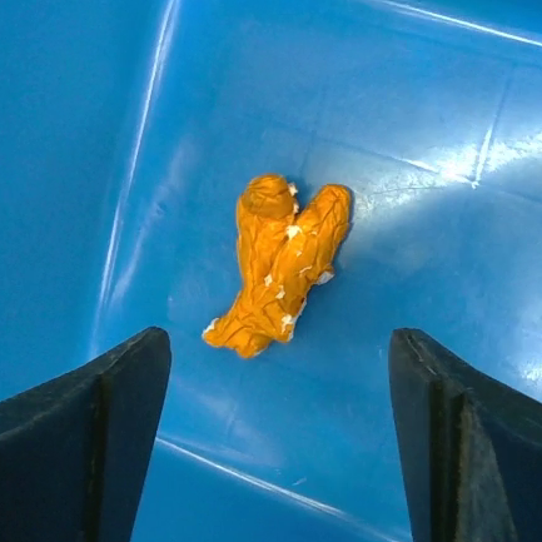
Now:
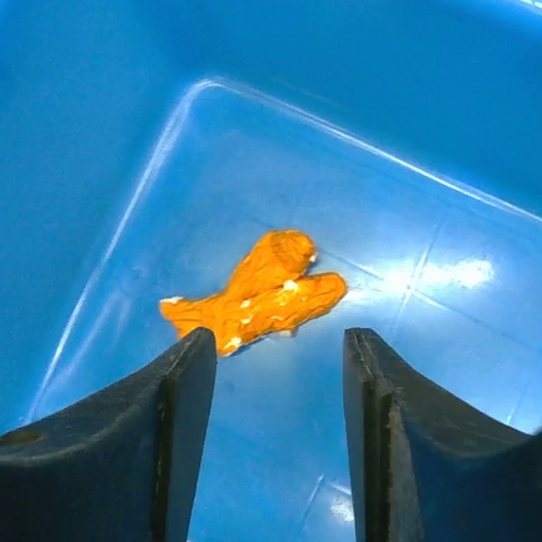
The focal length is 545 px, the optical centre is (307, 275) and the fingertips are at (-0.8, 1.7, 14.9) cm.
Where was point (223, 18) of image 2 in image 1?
out of view
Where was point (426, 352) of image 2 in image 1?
[501, 253]
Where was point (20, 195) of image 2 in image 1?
[1, 149]
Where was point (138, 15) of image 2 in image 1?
out of view
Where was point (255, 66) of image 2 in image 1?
out of view
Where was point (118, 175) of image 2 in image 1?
[118, 99]
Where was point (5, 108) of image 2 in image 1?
out of view
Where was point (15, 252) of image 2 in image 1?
[16, 211]
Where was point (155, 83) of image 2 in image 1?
out of view
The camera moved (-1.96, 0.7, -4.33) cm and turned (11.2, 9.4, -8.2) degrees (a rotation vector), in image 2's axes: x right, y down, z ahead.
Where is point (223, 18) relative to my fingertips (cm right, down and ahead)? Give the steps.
In image 1: out of view, so can't triangulate
Depth by eye ~ 25.3 cm
Right of the camera ~ -3.9 cm
Down from the camera ~ -12.1 cm
Offset = (right, down, depth) - fingertips = (-3.9, -12.1, 25.3) - (-0.8, 1.7, 14.9) = (-3.1, -13.8, 10.4) cm
Between the fingers? no
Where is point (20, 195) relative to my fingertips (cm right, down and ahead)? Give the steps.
In image 1: (1, 149)
Lens distortion: small
With the camera's turn undone = (1, 149) rotated by (-11.2, -9.4, 8.2) degrees = (-99, 198)
Disparity in x = -99 - 20 = -119 px
Pixels from centre = -99 - 307 = -406 px
Depth = (focal length * move right - pixels from centre * move ahead) / disparity = (545 * (-1.96) - (-406) * (-4.33)) / (-119) = (-1068.2 - 1757.98) / (-119) = -2826.18 / (-119) = 23.7 cm
Right of the camera = (x - centre x) * depth / focal length = (20 - 307) * 23.7 / 545 = -12.5 cm
Down from the camera = (y - centre y) * depth / focal length = (195 - 275) * 23.7 / 545 = -3.5 cm
Offset = (right, down, depth) - fingertips = (-12.5, -3.5, 23.7) - (-0.8, 1.7, 14.9) = (-11.7, -5.2, 8.8) cm
Between the fingers? no
